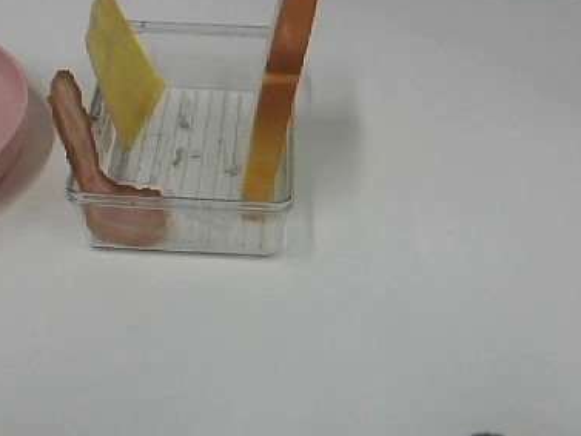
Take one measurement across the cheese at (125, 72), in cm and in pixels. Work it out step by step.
Actual span ≈ 8.8 cm
Edge pixels: (94, 1), (146, 121)
Span in the image = √((146 - 94)² + (121 - 1)²) = 131 px
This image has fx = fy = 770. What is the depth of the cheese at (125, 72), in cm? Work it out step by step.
Distance from the camera = focal length × actual span / span in the image = 770 × 8.8 / 131 = 51.7 cm
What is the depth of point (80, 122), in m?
0.450
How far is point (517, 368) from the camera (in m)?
0.423
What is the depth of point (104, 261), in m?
0.474
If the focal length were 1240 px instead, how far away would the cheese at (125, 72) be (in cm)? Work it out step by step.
Distance from the camera = focal length × actual span / span in the image = 1240 × 8.8 / 131 = 83.3 cm
